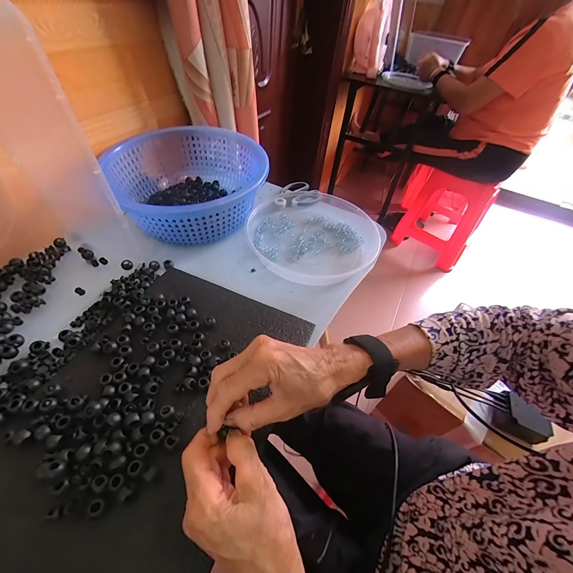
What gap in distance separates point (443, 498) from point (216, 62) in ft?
2.394

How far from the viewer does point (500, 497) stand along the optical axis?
24.7 cm

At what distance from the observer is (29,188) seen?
393 mm

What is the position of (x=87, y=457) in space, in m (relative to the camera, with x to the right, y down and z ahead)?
(-0.183, 0.158, 0.253)

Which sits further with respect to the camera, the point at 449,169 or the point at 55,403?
the point at 449,169

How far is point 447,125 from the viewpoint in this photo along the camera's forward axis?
5.470ft

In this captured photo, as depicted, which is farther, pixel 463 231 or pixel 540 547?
pixel 463 231

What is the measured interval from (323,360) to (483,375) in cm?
18.8

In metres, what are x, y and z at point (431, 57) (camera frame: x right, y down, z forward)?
(0.688, -1.090, 1.311)

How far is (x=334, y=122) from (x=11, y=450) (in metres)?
1.940

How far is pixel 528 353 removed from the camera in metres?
0.276

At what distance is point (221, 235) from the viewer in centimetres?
47.8

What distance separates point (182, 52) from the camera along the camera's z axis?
0.480 m

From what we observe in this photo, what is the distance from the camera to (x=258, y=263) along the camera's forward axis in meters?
0.470

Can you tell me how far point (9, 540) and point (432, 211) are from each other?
235.3cm

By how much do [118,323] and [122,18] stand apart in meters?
0.465

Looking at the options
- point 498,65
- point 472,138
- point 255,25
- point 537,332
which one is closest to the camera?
point 537,332

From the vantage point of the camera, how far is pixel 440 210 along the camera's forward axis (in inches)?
77.68

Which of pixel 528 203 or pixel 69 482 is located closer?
pixel 69 482

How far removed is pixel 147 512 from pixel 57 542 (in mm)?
66

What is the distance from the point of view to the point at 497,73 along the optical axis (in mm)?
1061

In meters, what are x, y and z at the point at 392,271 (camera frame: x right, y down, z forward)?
(0.622, -0.088, 1.616)

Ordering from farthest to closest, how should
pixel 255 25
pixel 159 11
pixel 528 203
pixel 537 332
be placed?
pixel 528 203, pixel 255 25, pixel 159 11, pixel 537 332
